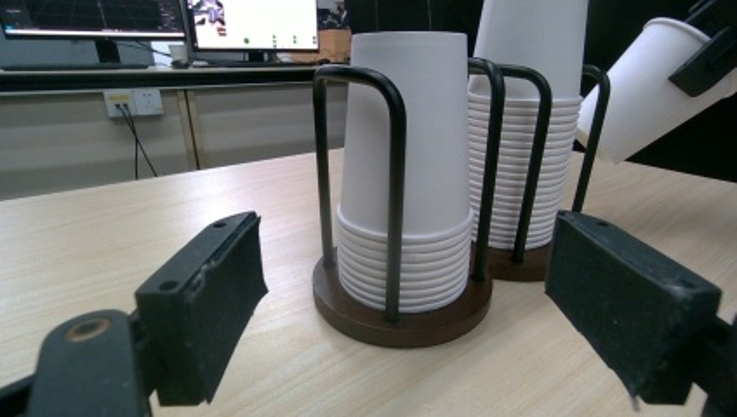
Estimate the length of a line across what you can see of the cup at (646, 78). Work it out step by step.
True size ≈ 6.6 cm
Opposite edges: (629, 50), (675, 125)
Size in the image = √((675 - 629)² + (125 - 50)²) = 88 px
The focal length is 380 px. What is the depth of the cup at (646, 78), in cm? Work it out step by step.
Distance = focal length × true size / size in the image = 380 × 6.6 / 88 = 28.5 cm
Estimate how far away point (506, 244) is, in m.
0.256
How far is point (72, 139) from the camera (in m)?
1.312
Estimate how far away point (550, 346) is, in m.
0.190
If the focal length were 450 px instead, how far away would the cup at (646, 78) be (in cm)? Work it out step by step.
Distance = focal length × true size / size in the image = 450 × 6.6 / 88 = 33.8 cm
